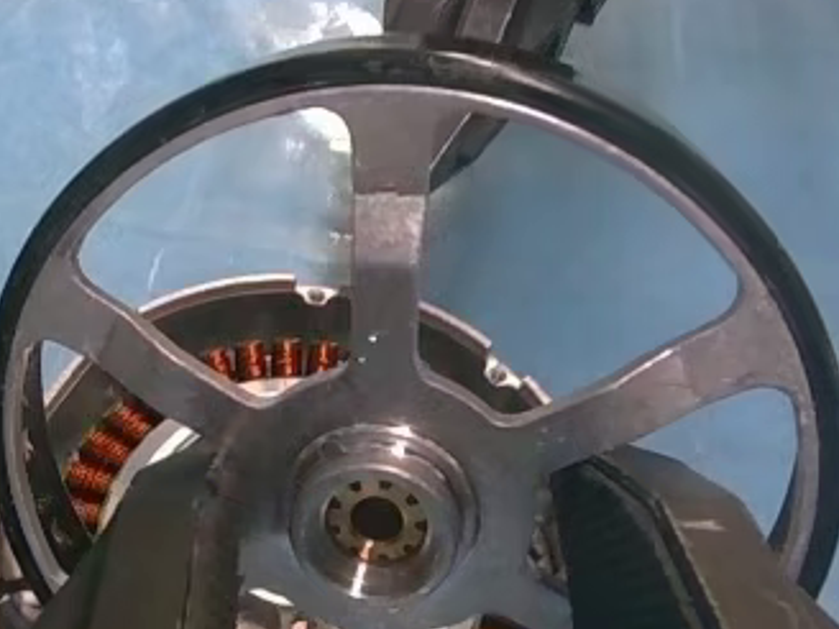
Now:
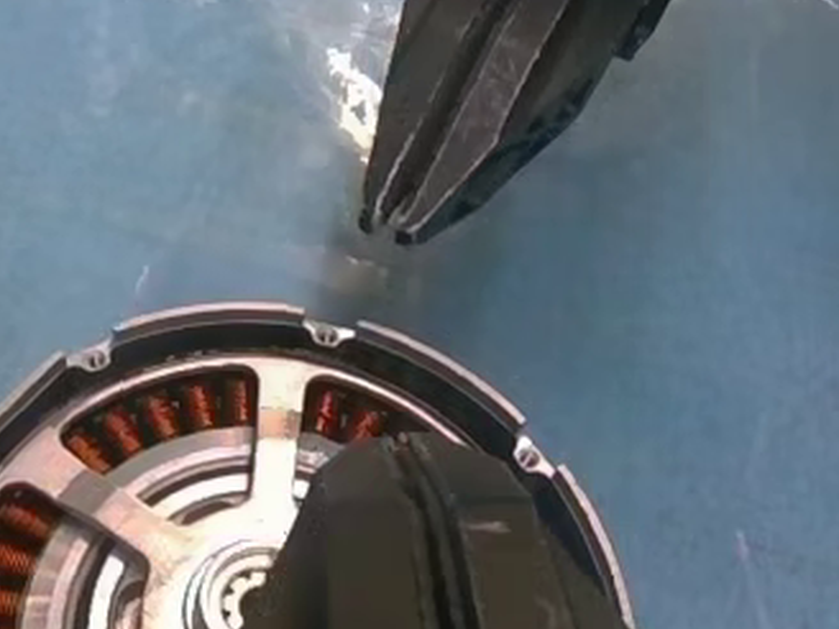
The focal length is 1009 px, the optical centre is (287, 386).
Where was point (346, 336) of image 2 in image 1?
[332, 294]
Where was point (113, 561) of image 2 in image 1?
hidden
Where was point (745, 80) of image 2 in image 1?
[670, 36]
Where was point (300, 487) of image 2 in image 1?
hidden
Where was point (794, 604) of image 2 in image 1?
[747, 489]
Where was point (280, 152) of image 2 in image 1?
[259, 147]
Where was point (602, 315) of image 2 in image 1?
[559, 260]
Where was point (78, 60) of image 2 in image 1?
[68, 83]
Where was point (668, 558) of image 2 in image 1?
hidden
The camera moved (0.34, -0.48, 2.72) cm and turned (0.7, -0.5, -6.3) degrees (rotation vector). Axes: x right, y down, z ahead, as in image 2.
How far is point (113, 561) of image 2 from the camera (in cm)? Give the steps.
In image 1: hidden, so can't triangulate
Depth by eye ≈ 13.3 cm
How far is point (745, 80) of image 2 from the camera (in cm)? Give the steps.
In image 1: (670, 36)
Lens distortion: small
Without the rotation = (670, 36) rotated by (-0.7, 0.5, 6.3) degrees = (714, 93)
Shift in x = 714 − 745 = -31 px
Pixels from centre = 714 − 287 = 427 px
Depth = (focal length × move right − pixels from centre × move ahead) / shift = (1009 × 0.34 − 427 × 2.72) / (-31) = (343.06 − 1161.44) / (-31) = -818.38 / (-31) = 26.4 cm
